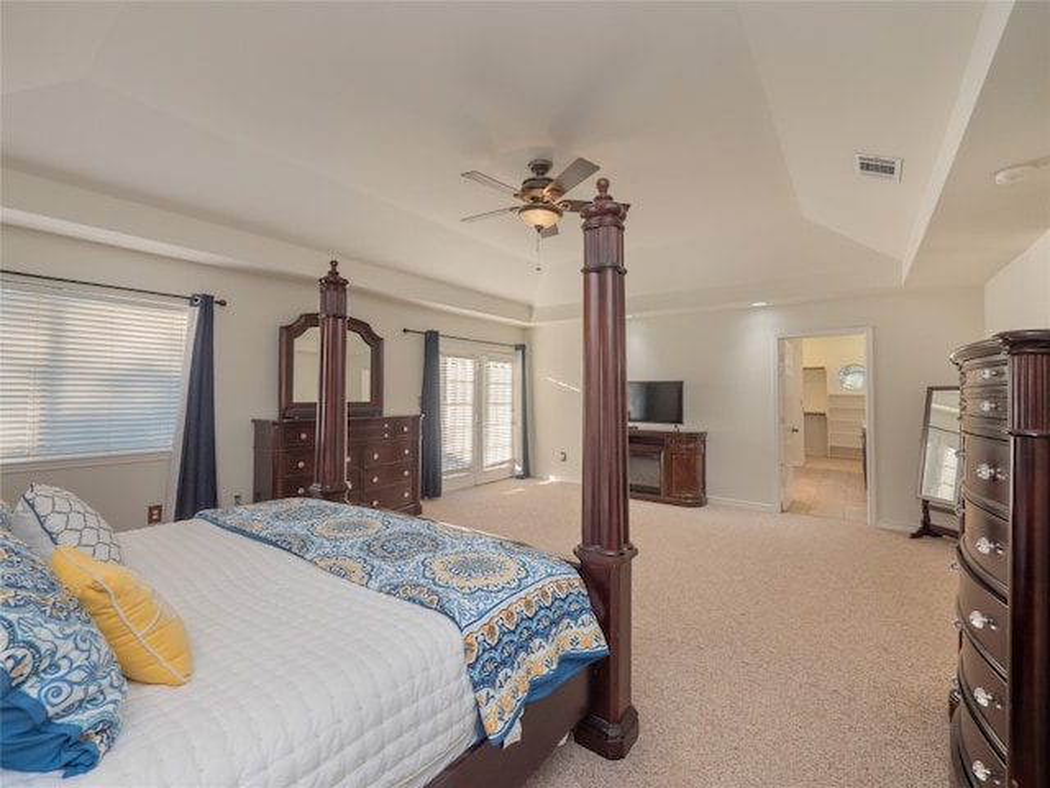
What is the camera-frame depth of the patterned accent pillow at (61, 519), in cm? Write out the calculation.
Opposite edges: (12, 527), (118, 536)
Physical size parallel to the image plane ~ 33.4 cm
Size in pixels = sqrt((118 - 12)**2 + (536 - 527)**2) = 106 px
Focal length ~ 490 px
Depth = focal length * physical size / size in pixels = 490 * 33.4 / 106 = 154.4 cm
